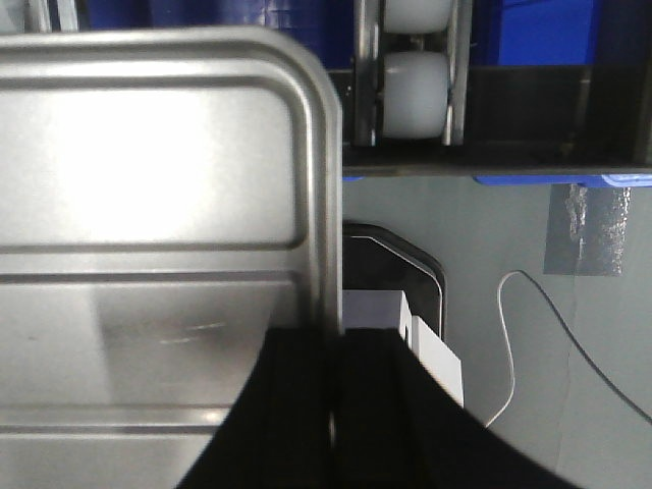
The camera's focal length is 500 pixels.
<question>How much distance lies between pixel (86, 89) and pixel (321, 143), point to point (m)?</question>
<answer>Roughly 0.054m in a straight line.</answer>
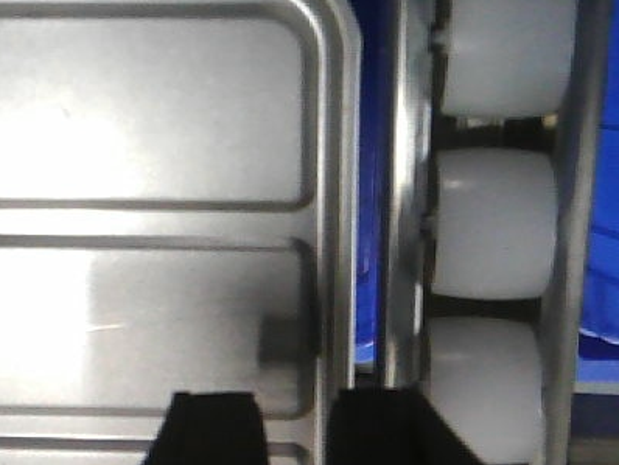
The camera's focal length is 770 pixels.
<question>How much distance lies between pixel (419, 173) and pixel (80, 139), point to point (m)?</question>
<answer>Roughly 0.065m in a straight line.</answer>
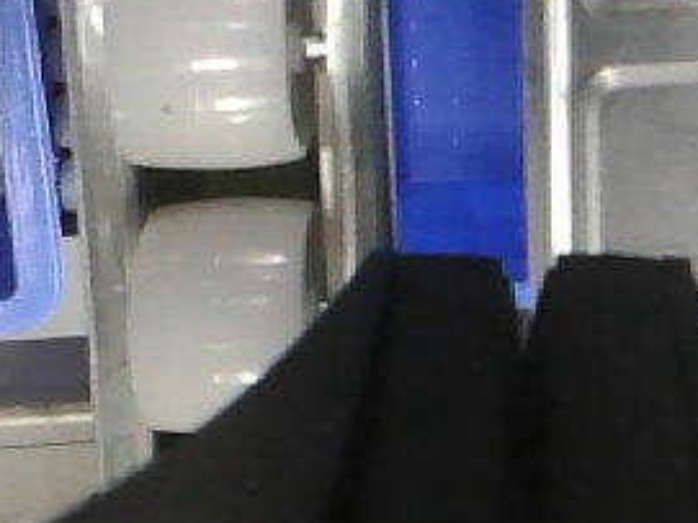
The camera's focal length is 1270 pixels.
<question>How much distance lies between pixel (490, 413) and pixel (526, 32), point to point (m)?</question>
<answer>Roughly 0.093m in a straight line.</answer>
